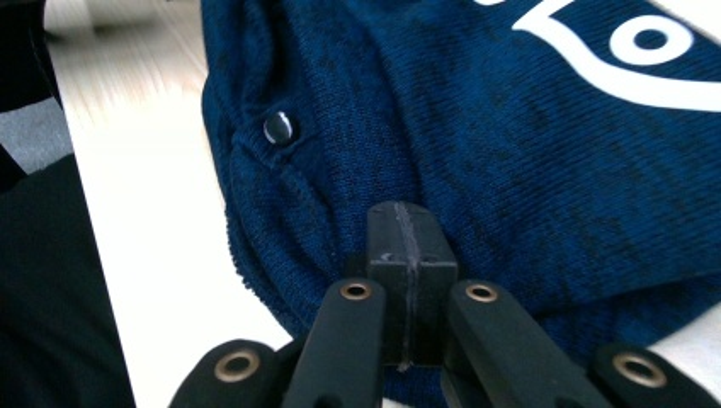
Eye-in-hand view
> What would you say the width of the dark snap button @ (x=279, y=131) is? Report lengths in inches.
0.5 in
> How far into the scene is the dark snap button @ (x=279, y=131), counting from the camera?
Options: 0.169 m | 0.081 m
0.169 m
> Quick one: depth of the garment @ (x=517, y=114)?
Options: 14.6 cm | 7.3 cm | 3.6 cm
14.6 cm
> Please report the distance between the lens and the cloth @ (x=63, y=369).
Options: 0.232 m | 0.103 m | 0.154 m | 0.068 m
0.232 m
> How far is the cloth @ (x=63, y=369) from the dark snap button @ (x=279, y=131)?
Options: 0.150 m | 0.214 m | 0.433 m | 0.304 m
0.214 m
